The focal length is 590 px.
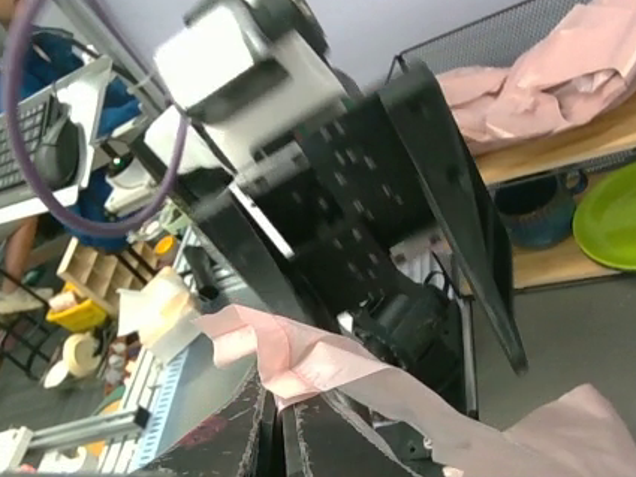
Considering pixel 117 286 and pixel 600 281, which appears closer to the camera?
pixel 600 281

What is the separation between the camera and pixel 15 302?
281.7 centimetres

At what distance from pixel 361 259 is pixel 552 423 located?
344 mm

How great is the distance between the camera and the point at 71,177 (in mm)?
709

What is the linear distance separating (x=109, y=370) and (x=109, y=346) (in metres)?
0.24

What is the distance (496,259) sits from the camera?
25.4cm

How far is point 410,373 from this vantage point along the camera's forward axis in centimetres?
57.3

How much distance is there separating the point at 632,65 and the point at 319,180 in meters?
0.33

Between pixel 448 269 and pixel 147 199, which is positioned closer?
pixel 448 269

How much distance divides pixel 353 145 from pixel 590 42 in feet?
1.18

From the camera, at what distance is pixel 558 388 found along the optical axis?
56.5cm

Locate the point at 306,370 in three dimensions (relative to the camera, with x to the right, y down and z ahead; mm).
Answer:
(-3, 29, 127)

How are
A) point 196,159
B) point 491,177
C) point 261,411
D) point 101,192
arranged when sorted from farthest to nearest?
point 101,192, point 491,177, point 196,159, point 261,411

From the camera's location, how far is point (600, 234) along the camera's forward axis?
0.62 metres

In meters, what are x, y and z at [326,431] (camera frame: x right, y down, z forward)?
(0.001, 0.031, 0.091)

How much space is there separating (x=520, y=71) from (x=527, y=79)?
2.2cm

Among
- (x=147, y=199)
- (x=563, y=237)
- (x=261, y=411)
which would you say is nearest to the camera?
(x=261, y=411)

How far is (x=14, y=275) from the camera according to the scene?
109.05 inches

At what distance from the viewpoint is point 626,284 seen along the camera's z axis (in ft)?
1.98

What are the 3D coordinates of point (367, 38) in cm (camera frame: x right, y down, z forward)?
(5.8, -23.8, 72.2)

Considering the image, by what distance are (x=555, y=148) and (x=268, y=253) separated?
383mm

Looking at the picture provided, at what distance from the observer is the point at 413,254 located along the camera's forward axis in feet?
0.96

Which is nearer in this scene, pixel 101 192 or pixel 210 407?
pixel 210 407
